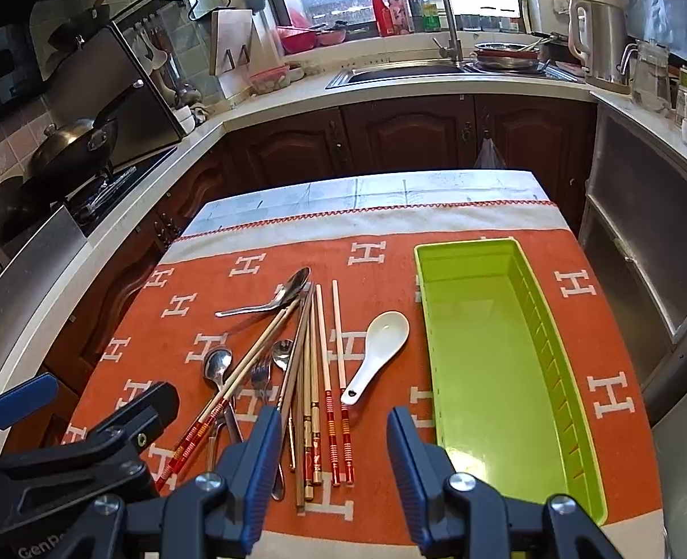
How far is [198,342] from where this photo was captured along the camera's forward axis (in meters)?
0.397

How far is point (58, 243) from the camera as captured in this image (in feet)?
1.495

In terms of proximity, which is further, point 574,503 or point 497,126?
point 497,126

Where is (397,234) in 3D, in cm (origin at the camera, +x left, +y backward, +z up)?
(-7.4, -47.4, 6.3)

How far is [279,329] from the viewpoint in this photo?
15.16 inches

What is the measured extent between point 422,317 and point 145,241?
0.576 metres

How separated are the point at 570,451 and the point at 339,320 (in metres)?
0.263

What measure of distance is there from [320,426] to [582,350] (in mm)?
268

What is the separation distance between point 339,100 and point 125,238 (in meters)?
0.638

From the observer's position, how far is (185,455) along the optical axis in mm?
268

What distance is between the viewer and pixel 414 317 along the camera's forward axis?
360mm

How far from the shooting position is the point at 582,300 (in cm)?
32.7

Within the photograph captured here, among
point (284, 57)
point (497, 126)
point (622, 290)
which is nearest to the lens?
point (622, 290)

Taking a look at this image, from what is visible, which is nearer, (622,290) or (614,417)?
(614,417)

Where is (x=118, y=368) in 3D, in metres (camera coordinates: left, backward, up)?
(0.308, -0.393, -0.112)

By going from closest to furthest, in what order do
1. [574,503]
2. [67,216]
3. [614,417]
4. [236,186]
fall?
[574,503] → [614,417] → [67,216] → [236,186]

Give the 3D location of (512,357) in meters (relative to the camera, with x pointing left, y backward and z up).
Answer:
(-0.161, -0.296, -0.069)

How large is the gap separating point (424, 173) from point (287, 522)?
57.9 cm

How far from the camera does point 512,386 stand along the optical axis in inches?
10.74

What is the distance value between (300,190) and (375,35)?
103.0cm

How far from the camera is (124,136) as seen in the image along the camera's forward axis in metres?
0.873

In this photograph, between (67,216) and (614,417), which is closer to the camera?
(614,417)

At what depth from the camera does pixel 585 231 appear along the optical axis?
3.011 ft
